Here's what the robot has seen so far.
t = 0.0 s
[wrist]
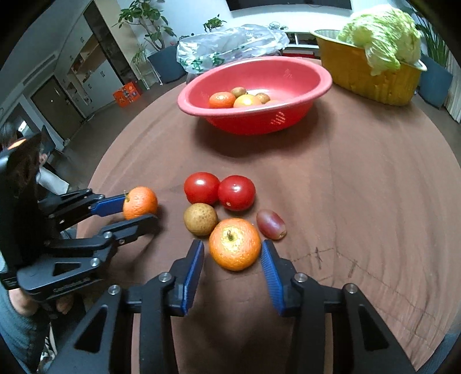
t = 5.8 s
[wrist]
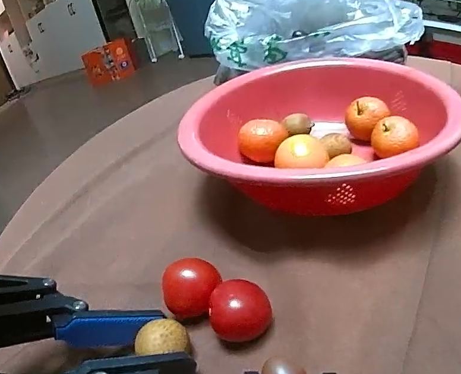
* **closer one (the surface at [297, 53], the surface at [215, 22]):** surface at [297, 53]
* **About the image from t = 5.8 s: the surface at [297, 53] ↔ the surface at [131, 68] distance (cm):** 277.6
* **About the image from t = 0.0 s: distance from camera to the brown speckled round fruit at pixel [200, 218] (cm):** 13.6
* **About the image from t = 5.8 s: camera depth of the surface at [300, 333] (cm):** 16.3
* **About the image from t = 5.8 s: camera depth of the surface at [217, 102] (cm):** 29.2
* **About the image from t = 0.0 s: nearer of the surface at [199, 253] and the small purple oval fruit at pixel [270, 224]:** surface at [199, 253]
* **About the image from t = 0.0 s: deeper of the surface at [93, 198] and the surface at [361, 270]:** surface at [93, 198]
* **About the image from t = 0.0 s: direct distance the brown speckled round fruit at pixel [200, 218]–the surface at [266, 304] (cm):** 8.1
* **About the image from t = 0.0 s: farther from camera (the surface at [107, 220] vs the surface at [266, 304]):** surface at [107, 220]
